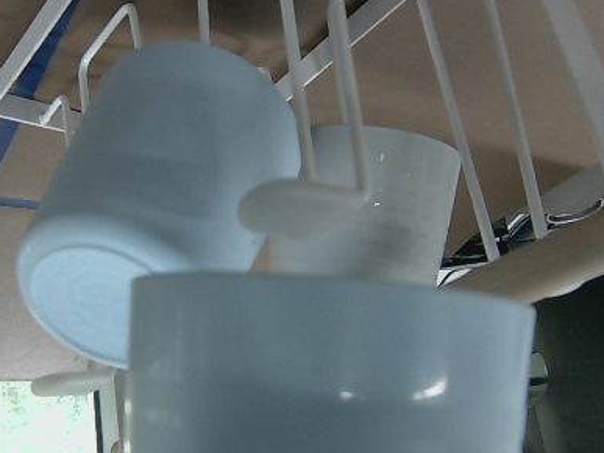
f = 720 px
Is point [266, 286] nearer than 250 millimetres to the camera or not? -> Yes.
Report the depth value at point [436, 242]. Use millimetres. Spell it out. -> Two hundred seventy-three millimetres.
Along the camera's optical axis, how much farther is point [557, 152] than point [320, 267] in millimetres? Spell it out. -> Two hundred sixty-two millimetres.
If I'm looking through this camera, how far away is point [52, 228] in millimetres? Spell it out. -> One hundred seventy-seven millimetres.
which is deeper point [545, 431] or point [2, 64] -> Point [545, 431].
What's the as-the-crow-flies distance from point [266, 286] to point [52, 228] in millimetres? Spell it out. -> Eighty-eight millimetres.
